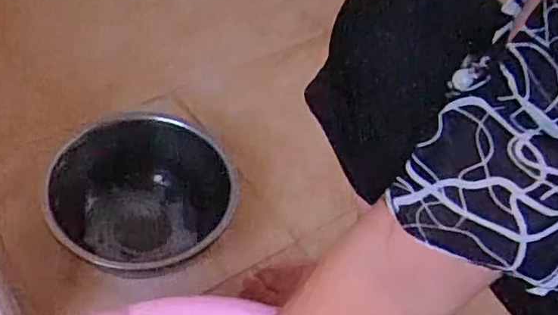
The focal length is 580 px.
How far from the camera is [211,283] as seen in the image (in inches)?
26.56

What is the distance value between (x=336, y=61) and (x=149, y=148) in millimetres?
351

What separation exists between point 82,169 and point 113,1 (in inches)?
30.13

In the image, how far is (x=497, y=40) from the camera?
0.286m

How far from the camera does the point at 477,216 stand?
0.959 feet

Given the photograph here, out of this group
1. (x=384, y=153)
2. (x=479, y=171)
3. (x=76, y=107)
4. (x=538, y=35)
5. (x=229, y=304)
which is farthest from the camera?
(x=76, y=107)

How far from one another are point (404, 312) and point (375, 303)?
0.018 metres

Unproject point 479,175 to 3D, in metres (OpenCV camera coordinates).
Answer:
(0.096, 0.009, 0.284)

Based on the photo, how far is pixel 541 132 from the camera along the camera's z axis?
10.21 inches

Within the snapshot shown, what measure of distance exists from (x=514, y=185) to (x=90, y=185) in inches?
21.42

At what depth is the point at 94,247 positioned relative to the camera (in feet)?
2.243

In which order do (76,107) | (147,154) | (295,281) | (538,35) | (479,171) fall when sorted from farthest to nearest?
1. (76,107)
2. (147,154)
3. (295,281)
4. (479,171)
5. (538,35)

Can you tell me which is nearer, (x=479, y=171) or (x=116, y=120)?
(x=479, y=171)

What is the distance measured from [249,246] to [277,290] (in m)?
0.091

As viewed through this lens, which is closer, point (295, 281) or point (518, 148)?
point (518, 148)

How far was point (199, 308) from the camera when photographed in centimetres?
48.5

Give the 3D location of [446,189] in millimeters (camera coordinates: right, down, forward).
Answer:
(83, 16, 295)

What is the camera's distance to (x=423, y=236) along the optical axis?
0.995 feet

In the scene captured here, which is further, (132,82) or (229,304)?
(132,82)

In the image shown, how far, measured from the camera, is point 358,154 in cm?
45.1

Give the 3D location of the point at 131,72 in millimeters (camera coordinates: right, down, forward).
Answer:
(-212, -122, 826)

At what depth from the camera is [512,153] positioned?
270mm

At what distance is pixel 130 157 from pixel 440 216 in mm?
491
